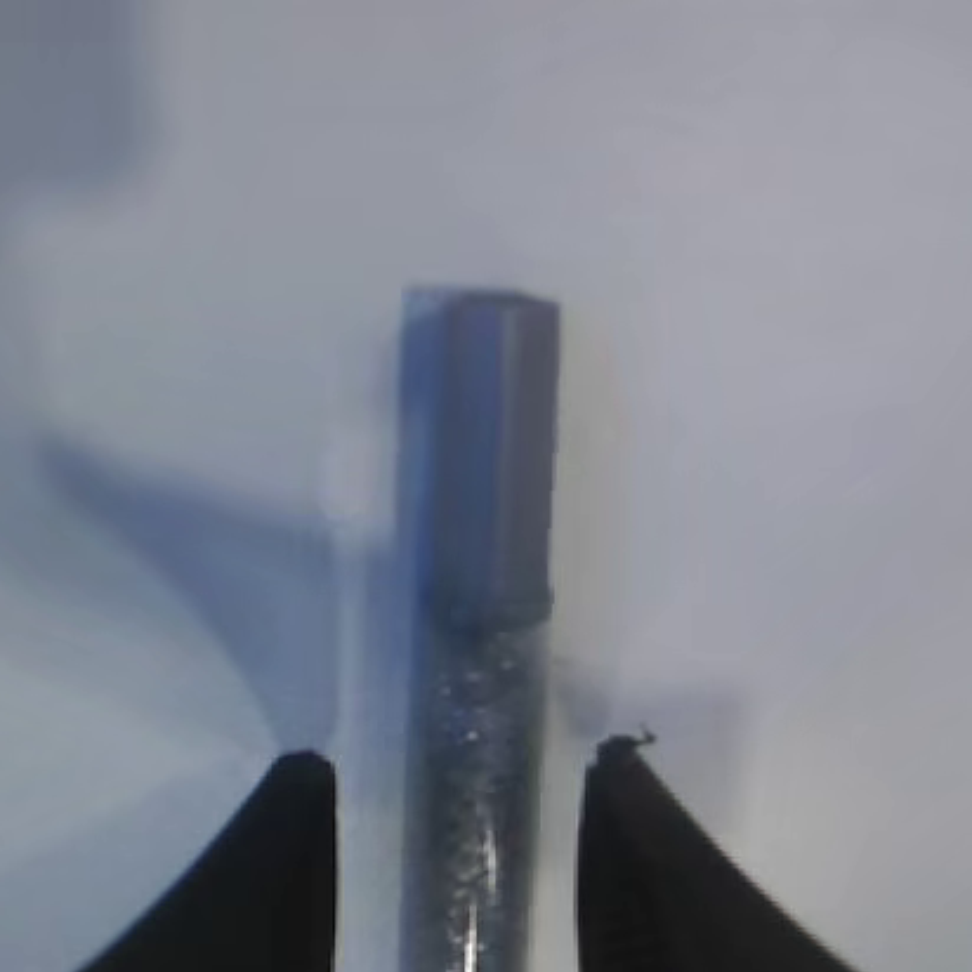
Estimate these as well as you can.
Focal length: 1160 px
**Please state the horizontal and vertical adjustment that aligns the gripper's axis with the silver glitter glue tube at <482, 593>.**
0.2 centimeters right and 2.5 centimeters up

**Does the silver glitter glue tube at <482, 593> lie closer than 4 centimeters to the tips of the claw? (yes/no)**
yes

